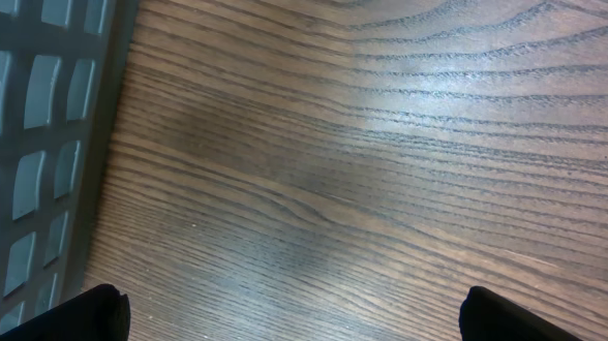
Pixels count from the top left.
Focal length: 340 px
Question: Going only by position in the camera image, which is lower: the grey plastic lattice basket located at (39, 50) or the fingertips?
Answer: The fingertips.

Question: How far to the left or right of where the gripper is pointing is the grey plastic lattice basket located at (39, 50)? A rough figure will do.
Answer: Left by 3 inches.

